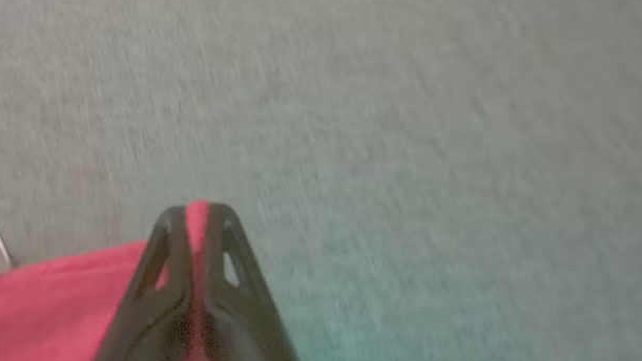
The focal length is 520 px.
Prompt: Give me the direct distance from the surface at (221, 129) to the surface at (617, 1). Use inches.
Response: 6.5

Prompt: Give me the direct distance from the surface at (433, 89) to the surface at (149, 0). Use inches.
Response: 3.9

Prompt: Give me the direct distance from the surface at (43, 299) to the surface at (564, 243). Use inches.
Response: 5.5

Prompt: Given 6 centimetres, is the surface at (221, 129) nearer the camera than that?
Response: No.

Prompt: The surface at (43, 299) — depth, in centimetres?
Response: 10.8

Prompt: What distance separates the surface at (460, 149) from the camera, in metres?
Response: 0.167

